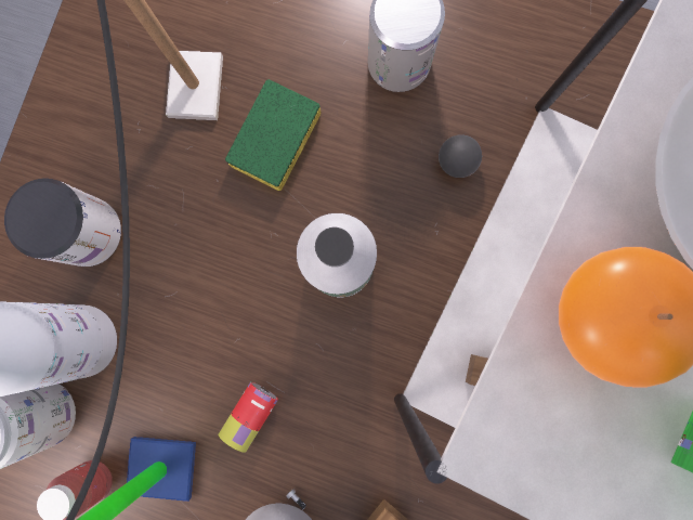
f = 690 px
Input: Kindly provide the distance between the bottle located at column 337, row 255 and the battery located at column 247, row 417.
Output: about 230 mm
Input: whats closer to the camera the battery located at column 247, row 417 or the jar located at column 0, row 429
Output: the jar
Input: Determine whether the bottle located at column 337, row 255 or the ball located at column 460, row 156 is closer to the camera.
Output: the bottle
Input: How far from the camera would you say the spot at column 148, row 206 is?
Output: about 720 mm
Input: Give the depth of the spot at column 36, row 225 relative to the camera.
Output: about 609 mm
Input: Looking at this photo, is the spot at column 637, row 272 farther from the camera than the spot at column 286, row 441? Return a boolean.
Output: false
Input: I'm checking: the spot at column 469, row 417 further than 600 mm from the camera? Return a boolean.
Output: false
